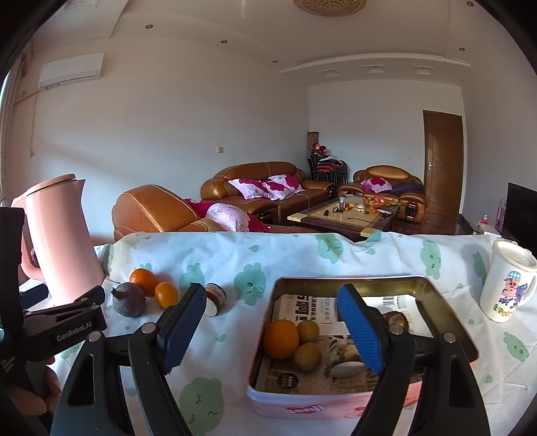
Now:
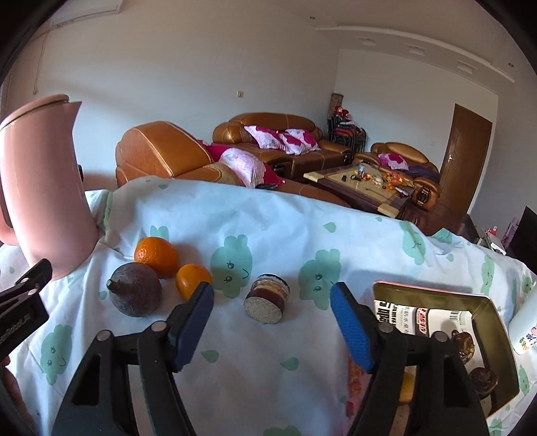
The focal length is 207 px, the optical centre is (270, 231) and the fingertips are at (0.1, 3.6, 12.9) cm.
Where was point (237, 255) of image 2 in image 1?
[195, 276]
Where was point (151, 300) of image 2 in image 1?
[138, 303]
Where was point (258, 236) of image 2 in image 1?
[207, 262]
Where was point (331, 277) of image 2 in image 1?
[259, 283]
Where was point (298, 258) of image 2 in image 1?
[232, 272]
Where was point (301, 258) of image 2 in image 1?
[234, 272]
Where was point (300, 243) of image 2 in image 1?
[233, 262]
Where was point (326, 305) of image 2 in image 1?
[254, 302]
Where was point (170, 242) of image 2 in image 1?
[153, 273]
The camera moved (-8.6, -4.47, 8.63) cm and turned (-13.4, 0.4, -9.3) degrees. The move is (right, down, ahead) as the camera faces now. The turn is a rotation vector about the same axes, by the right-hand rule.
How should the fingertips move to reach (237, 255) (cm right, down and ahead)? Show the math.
Match in image 1: (195, 276)
Lens distortion: too large to triangulate
Depth by eye ≈ 21.2 cm
Right of the camera = (x - centre x) * depth / focal length = (237 - 270) * 21.2 / 207 = -3.4 cm
Down from the camera = (y - centre y) * depth / focal length = (255 - 231) * 21.2 / 207 = 2.5 cm
From the fingertips = (right, down, depth) - fingertips = (-3.4, 2.5, 21.2) - (0.1, 3.6, 12.9) = (-3.5, -1.1, 8.3) cm
Would closing now pinch that exact spot? no
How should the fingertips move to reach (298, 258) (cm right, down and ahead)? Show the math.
Match in image 1: (232, 272)
Lens distortion: small
With the camera's turn undone = (232, 272) rotated by (13.4, -0.4, 9.3) degrees = (229, 217)
Disparity in x = 229 - 298 = -69 px
Pixels from centre = 229 - 270 = -41 px
Depth = (focal length * move right - pixels from centre * move ahead) / disparity = (207 * (-8.6) - (-41) * 8.63) / (-69) = (-1780.2 - (-353.83)) / (-69) = -1426.37 / (-69) = 20.7 cm
Right of the camera = (x - centre x) * depth / focal length = (298 - 270) * 20.7 / 207 = 2.8 cm
Down from the camera = (y - centre y) * depth / focal length = (258 - 231) * 20.7 / 207 = 2.7 cm
From the fingertips = (right, down, depth) - fingertips = (2.8, 2.7, 20.7) - (0.1, 3.6, 12.9) = (2.7, -0.9, 7.8) cm
Would closing now pinch that exact spot? no
